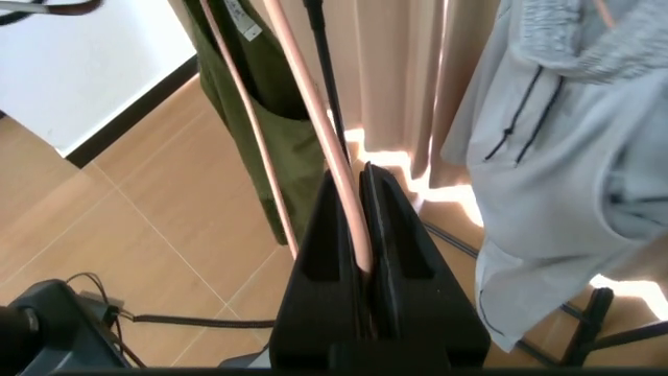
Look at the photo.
Estimate the distance between the camera and the spot at x=460, y=40. Measure in m. Return JSON.
Answer:
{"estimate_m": 0.8}
Distance from camera to the spot at x=451, y=173 minus distance to the spot at x=581, y=272: what is it, in m? Return JSON.
Answer:
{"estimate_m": 0.8}
please estimate depth for the spot at x=62, y=26
Measure in m. Return JSON.
Answer:
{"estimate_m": 1.4}
what is distance of the spot at x=138, y=56 to the camera
Measure in m. Return JSON.
Answer:
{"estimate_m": 1.7}
What's the range from the camera to the spot at x=80, y=189, in m? Return JSON.
Answer:
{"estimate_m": 1.6}
How far from the spot at x=138, y=56 is the spot at x=67, y=113, in m? Return JSON.
Answer:
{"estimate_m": 0.4}
Judging from the image, how far is the spot at x=581, y=272 from the spot at x=80, y=189, in m? Return JSON.
Answer:
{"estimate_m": 2.0}
How far does the spot at x=67, y=113 lie from the point of view of this shot, in m? Return JSON.
Answer:
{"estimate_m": 1.6}
